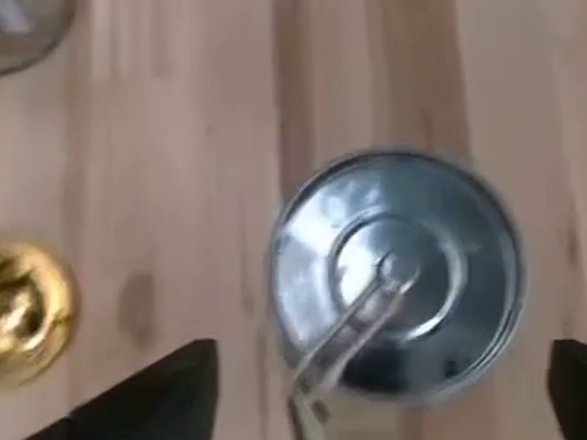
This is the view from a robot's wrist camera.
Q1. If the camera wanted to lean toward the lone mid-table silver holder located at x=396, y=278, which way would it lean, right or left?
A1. right

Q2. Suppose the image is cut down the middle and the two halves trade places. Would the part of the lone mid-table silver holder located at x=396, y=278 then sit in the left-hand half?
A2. yes

